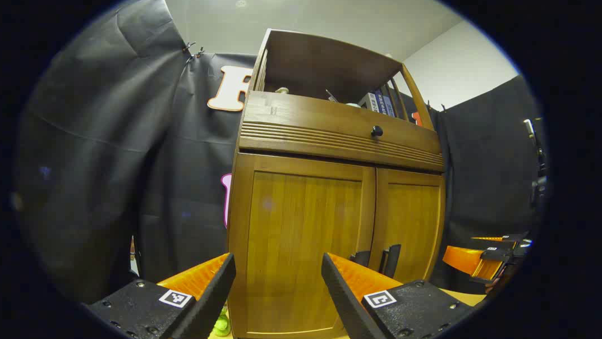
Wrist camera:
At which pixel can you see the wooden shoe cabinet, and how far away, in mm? <337, 137>, 337 mm
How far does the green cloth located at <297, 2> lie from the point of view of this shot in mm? not in frame
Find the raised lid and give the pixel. raised lid not visible
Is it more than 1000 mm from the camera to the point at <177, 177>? no
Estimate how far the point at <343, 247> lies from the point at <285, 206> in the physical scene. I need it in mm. 144
